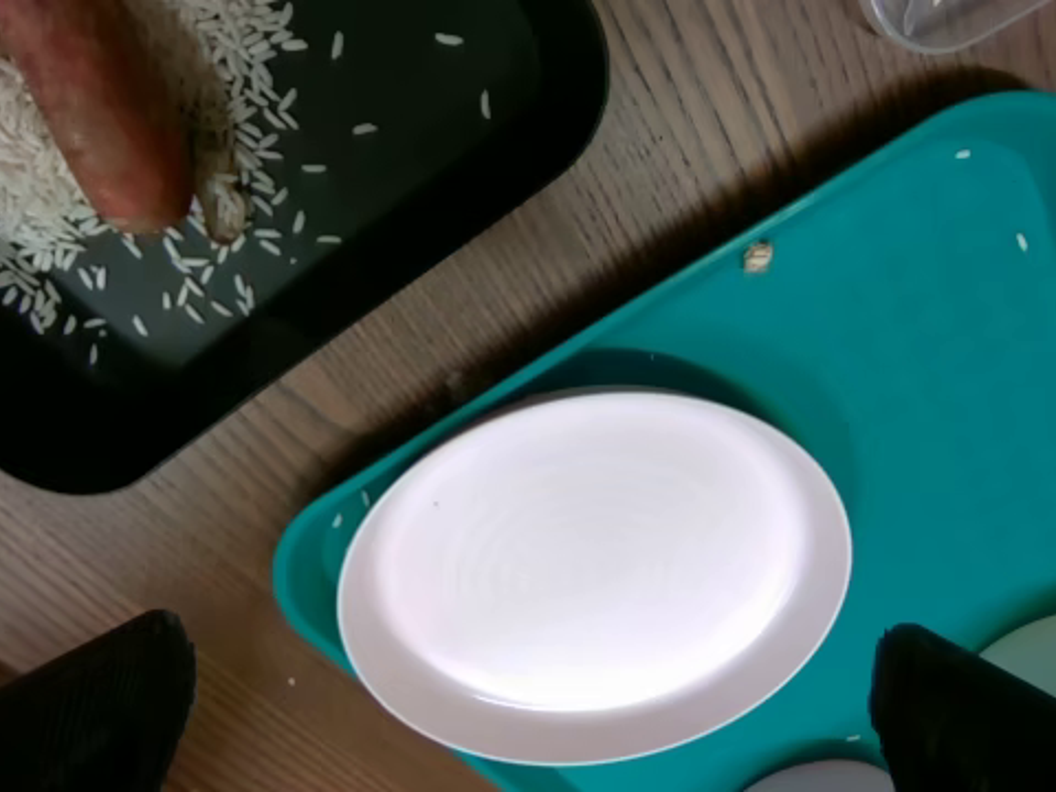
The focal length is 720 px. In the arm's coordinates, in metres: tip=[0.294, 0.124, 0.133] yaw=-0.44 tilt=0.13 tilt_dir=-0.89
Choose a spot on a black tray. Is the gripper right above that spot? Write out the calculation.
Black tray: at (71, 421)
Going straight down, the gripper lands at: (479, 281)
Offset right in the image ≈ -0.121 m
Offset up in the image ≈ -0.032 m
Image right, in the arm's axes = (cos(yaw), sin(yaw)) = (cos(-0.44), sin(-0.44)) = (0.905, -0.426)
Image up, in the arm's axes = (-sin(yaw), cos(yaw)) = (0.426, 0.905)
Move = offset right * image right + offset up * image up = -0.121 * (0.905, -0.426) + (-0.032) * (0.426, 0.905) = (-0.123, 0.023) m
Goal = tip + move = (0.294, 0.124) + (-0.123, 0.023) = (0.171, 0.147) m
Length of the move = sqrt((-0.123)^2 + 0.023^2) = 0.125 m
Lined up (within 0.02 m)? 0.125 >= 0.02, so no
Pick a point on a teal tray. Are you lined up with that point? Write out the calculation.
Teal tray: at (887, 344)
Going straight down, the gripper lands at: (479, 281)
Offset right in the image ≈ 0.137 m
Offset up in the image ≈ -0.024 m
Image right, in the arm's axes = (cos(yaw), sin(yaw)) = (cos(-0.44), sin(-0.44)) = (0.905, -0.426)
Image up, in the arm's axes = (-sin(yaw), cos(yaw)) = (0.426, 0.905)
Move = offset right * image right + offset up * image up = 0.137 * (0.905, -0.426) + (-0.024) * (0.426, 0.905) = (0.114, -0.080) m
Goal = tip + move = (0.294, 0.124) + (0.114, -0.080) = (0.408, 0.044) m
Length of the move = sqrt(0.114^2 + (-0.080)^2) = 0.139 m
Lined up (within 0.02 m)? 0.139 >= 0.02, so no
